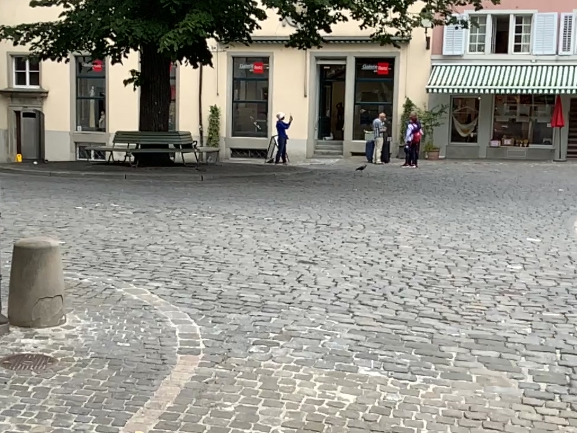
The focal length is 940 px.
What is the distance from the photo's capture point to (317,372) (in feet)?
16.3

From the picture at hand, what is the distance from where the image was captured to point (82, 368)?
184 inches

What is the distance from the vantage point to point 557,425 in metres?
4.46

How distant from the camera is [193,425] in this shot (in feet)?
13.3

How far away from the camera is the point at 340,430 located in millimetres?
4173
